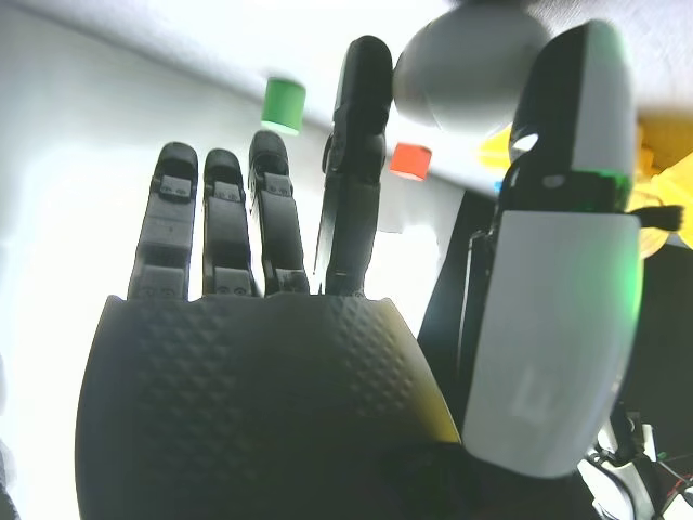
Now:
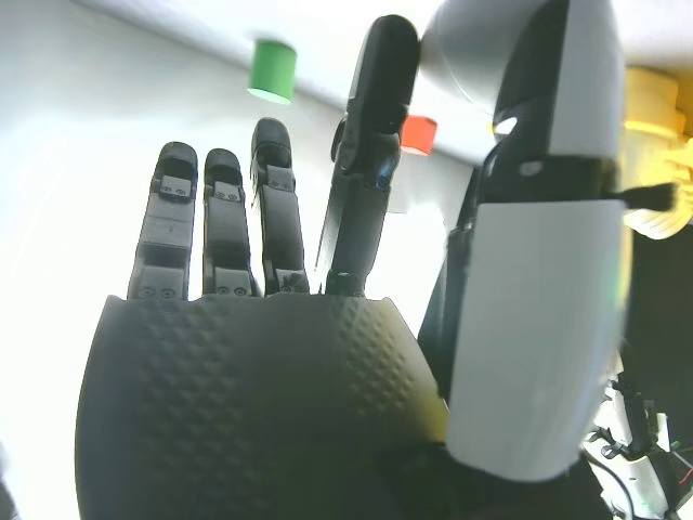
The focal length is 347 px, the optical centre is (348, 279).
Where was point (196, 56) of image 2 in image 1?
[210, 89]
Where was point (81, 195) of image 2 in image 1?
[98, 215]
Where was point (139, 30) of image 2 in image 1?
[159, 65]
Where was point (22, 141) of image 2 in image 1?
[46, 164]
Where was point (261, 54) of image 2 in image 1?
[273, 90]
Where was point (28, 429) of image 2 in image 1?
[34, 442]
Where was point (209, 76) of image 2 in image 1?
[221, 106]
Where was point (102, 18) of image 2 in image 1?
[126, 54]
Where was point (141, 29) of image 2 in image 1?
[161, 64]
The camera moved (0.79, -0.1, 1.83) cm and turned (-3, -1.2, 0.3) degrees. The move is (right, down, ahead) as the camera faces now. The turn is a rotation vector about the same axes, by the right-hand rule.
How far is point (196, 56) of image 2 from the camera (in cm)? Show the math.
Same point in image 1: (210, 89)
Lens distortion: too large to triangulate
Depth by eye ≈ 28.0 cm
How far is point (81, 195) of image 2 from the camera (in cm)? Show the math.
Same point in image 1: (98, 215)
Lens distortion: too large to triangulate
Depth by eye ≈ 26.9 cm
